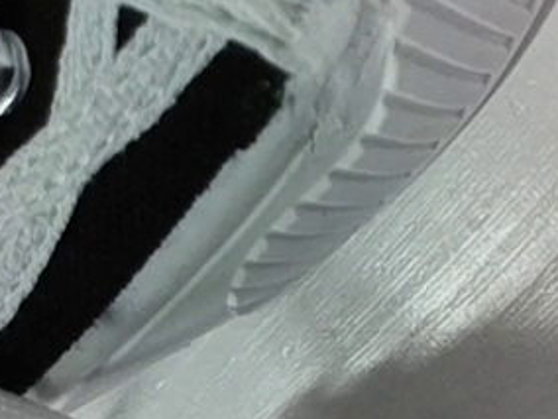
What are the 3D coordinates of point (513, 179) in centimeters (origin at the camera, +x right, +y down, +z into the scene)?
(2.9, -0.3, 8.1)

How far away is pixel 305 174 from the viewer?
0.199 feet

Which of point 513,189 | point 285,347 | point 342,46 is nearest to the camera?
point 342,46

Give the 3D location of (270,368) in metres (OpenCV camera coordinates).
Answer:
(-0.001, 0.025, 0.103)

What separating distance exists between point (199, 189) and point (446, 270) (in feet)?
0.134

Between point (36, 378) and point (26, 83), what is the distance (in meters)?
0.035

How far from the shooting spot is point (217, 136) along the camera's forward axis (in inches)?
2.28

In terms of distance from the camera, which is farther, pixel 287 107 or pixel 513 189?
pixel 513 189

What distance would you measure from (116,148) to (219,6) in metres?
0.016

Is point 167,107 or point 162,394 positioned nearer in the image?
point 167,107

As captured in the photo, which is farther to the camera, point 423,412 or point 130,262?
point 423,412

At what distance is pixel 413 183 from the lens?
8.7cm

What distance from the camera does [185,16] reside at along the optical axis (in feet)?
0.174

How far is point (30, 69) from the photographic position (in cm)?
5.9

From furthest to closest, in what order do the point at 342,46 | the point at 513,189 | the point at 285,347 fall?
1. the point at 285,347
2. the point at 513,189
3. the point at 342,46

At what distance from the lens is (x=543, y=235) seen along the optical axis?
0.080 meters

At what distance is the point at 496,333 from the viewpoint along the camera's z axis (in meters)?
0.085

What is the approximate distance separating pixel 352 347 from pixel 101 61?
5.7cm

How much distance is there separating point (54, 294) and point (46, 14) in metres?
0.028

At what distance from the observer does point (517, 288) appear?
8.2cm

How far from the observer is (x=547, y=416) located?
0.083 meters

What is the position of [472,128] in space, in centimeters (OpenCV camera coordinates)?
(2.4, -1.0, 8.2)
